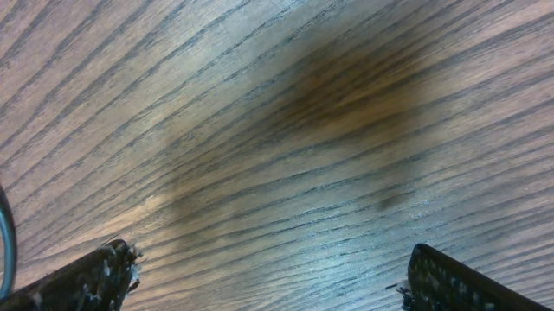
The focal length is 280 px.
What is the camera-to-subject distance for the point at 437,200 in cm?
10.9

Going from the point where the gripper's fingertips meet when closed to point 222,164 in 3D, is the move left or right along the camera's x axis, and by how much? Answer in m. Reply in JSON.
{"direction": "left", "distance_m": 0.022}

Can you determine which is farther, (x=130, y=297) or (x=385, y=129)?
(x=130, y=297)

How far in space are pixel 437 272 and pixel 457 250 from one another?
1.87 inches

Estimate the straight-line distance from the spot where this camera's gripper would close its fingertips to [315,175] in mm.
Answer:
36

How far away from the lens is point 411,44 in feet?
0.30

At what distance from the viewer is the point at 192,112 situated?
0.11 m

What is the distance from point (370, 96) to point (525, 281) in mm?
103

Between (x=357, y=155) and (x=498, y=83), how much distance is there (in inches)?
2.03

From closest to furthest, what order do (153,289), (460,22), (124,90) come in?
(460,22), (124,90), (153,289)

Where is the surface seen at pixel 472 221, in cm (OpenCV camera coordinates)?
(7.8, 2.7, 11.0)

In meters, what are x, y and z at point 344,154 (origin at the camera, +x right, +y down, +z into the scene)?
(0.027, 0.000, 0.108)

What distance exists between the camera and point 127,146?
120 millimetres

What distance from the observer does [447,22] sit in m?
0.09

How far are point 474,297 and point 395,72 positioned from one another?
69 mm

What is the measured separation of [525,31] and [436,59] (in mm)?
26

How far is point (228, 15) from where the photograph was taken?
0.10 meters

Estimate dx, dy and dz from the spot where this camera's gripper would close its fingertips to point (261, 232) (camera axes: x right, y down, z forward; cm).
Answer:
(-0.6, 0.1, 3.1)

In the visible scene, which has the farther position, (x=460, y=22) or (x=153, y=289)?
(x=153, y=289)

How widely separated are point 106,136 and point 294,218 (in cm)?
8.9

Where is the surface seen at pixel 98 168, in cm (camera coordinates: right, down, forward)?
(-8.0, 0.6, 12.6)

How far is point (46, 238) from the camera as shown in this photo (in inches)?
5.75

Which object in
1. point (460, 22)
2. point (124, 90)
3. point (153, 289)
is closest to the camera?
point (460, 22)

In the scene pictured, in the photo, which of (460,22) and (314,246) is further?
(314,246)

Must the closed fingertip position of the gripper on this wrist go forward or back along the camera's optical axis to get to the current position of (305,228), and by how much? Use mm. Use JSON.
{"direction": "forward", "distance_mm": 27}

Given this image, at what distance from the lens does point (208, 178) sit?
0.394 ft

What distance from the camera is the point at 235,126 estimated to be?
0.11 meters
